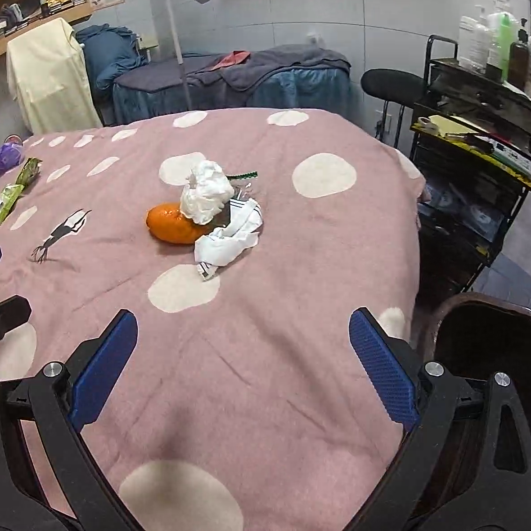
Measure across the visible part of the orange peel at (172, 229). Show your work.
Real size ≈ 3.7 cm
Edges: (163, 242), (183, 214)
Size in pixels = √((183 - 163)² + (242 - 214)²) = 34 px
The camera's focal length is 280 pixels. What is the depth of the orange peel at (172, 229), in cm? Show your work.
Distance from the camera = focal length × real size / size in pixels = 280 × 3.7 / 34 = 30.5 cm
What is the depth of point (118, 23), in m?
1.91
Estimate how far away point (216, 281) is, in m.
0.24
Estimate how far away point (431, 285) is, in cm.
79.8
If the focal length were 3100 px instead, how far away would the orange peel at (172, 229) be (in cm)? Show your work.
Distance from the camera = focal length × real size / size in pixels = 3100 × 3.7 / 34 = 337.4 cm
